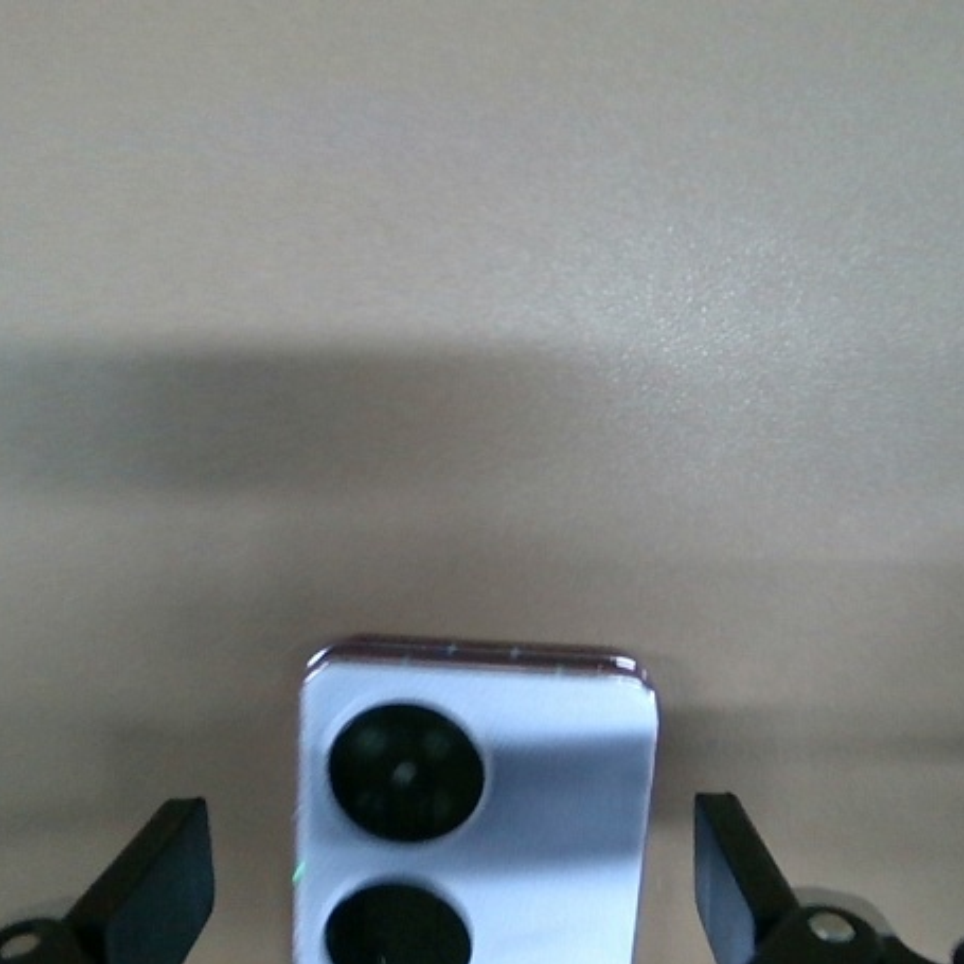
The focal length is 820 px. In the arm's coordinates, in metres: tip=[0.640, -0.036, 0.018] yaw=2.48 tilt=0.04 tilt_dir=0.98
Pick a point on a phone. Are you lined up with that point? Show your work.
Phone: at (475, 816)
Where the gripper would land: (455, 790)
Gap right in the image ≈ 0.004 m
Gap up in the image ≈ -0.006 m
Image right, in the arm's axes = (cos(yaw), sin(yaw)) = (cos(2.48), sin(2.48)) = (-0.789, 0.614)
Image up, in the arm's axes = (-sin(yaw), cos(yaw)) = (-0.614, -0.789)
Move = gap right · image right + gap up · image up = 0.004 · (-0.789, 0.614) + (-0.006) · (-0.614, -0.789) = (0.001, 0.007) m
New position = tip + move = (0.640, -0.036) + (0.001, 0.007) = (0.641, -0.029) m
Length of the move = √(0.001² + 0.007²) = 0.007 m
Lined up (within 0.02 m)? 0.007 < 0.02, so yes
